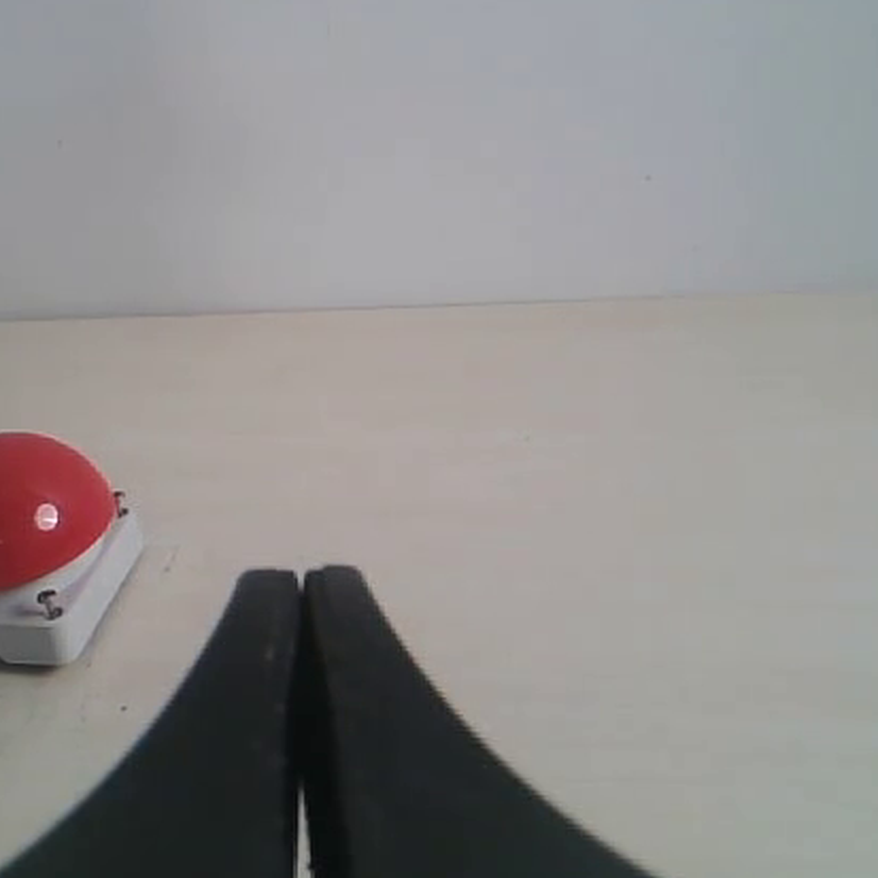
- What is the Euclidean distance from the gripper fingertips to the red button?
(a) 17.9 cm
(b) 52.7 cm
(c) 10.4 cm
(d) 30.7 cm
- (d) 30.7 cm
